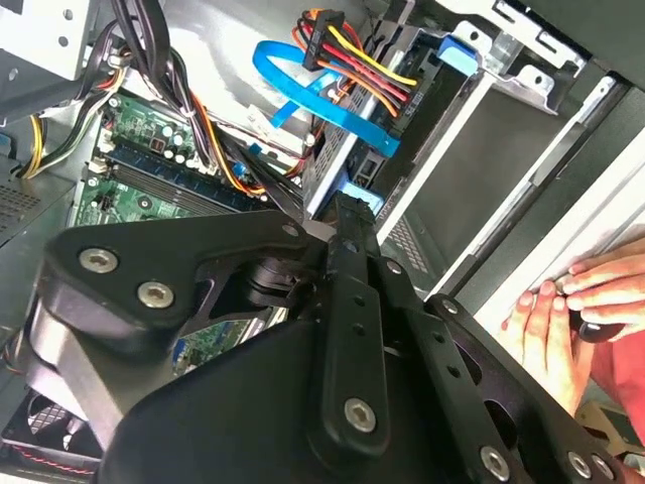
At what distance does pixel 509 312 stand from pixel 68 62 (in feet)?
1.527

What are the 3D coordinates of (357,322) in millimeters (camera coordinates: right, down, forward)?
(8, 18, 86)

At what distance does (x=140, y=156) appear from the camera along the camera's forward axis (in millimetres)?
310

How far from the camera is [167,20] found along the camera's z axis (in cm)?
29.0

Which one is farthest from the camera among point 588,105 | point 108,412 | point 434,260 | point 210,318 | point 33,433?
point 33,433

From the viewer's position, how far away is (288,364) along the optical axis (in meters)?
0.077

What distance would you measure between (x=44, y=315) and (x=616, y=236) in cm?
49.4

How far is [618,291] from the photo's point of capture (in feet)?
1.232

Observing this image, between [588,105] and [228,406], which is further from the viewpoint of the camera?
[588,105]

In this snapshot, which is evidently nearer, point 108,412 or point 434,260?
point 108,412

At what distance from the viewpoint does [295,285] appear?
0.118 m

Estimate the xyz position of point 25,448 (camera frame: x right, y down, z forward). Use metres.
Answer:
(-0.213, 0.150, 0.284)

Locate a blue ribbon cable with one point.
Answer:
(301, 91)

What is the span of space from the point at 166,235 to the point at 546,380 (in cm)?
48.4

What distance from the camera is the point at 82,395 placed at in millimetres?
67

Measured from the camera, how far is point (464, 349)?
4.42 inches

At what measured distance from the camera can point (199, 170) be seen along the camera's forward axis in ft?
1.046
